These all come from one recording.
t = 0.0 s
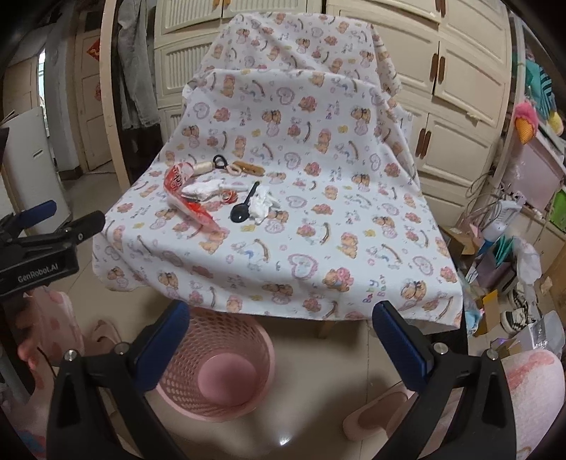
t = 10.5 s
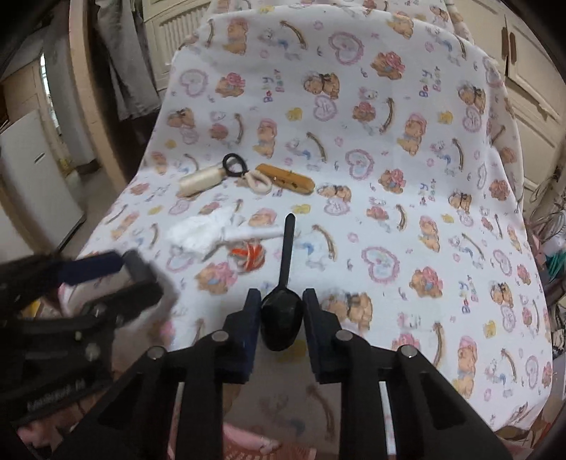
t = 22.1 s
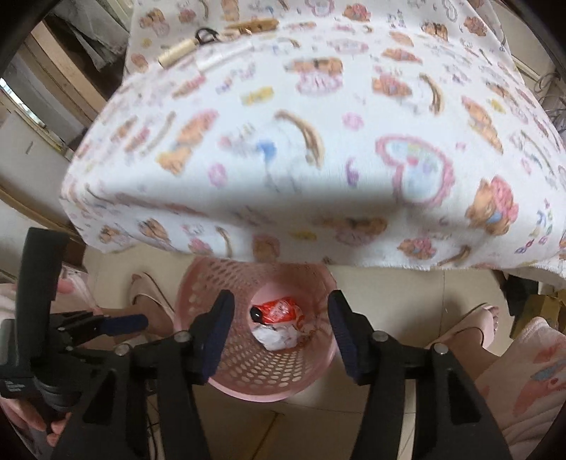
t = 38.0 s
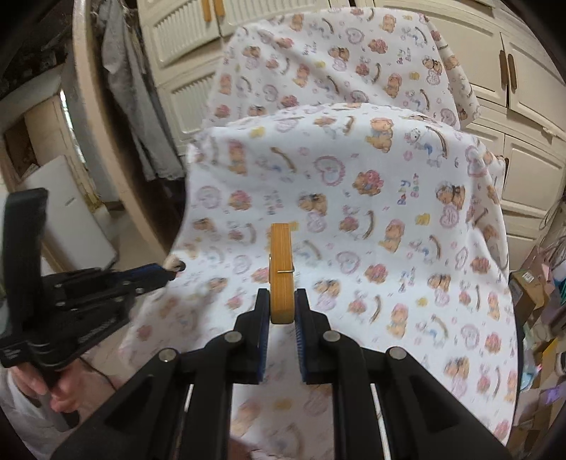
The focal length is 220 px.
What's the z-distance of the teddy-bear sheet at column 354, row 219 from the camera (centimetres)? 24.7cm
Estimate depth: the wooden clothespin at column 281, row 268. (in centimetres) 12.6cm
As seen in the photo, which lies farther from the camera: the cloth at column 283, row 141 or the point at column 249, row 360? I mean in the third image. the point at column 249, row 360
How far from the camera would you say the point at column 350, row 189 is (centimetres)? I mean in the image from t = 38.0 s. 22.4cm
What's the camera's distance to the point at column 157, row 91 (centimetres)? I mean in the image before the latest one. 15.0cm
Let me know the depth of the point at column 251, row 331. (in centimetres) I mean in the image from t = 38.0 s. 8.1cm
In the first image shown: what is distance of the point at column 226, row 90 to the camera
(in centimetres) 33.1cm
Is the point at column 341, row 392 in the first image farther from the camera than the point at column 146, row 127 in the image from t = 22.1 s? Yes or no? yes
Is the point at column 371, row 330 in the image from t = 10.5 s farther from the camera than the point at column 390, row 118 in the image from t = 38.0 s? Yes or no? no
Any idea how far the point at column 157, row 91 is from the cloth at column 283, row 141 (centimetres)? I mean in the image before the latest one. 17.6cm
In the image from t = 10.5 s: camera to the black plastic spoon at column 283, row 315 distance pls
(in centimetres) 10.9cm
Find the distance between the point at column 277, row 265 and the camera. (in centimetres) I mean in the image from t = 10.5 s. 16.4cm
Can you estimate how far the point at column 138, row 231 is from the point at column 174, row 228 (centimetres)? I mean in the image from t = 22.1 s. 5.5cm
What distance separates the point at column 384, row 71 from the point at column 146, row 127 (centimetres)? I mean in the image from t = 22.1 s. 16.7cm
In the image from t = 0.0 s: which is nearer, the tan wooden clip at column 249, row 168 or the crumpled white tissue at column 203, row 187 the crumpled white tissue
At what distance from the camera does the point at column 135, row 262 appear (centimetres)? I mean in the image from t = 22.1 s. 61.4cm
